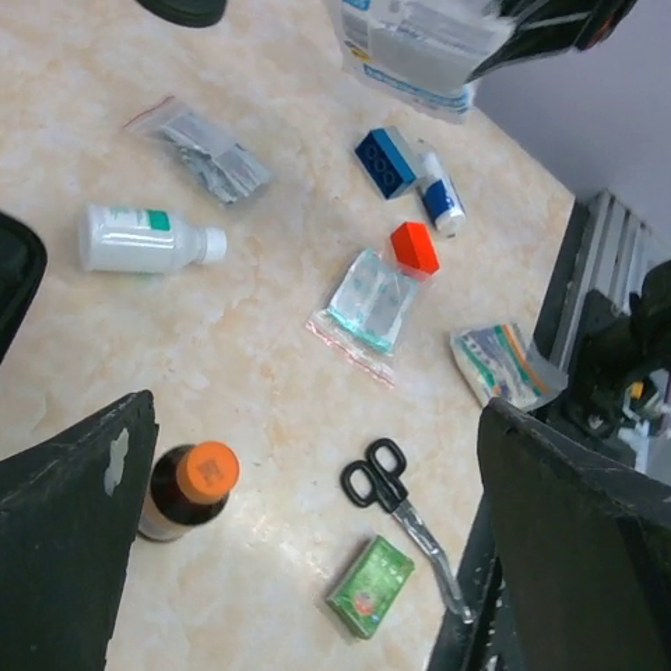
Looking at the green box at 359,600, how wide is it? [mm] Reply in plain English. That'd be about 36mm.
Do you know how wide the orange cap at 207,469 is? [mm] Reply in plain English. That'd be about 32mm.
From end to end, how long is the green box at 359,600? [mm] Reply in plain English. About 61mm.
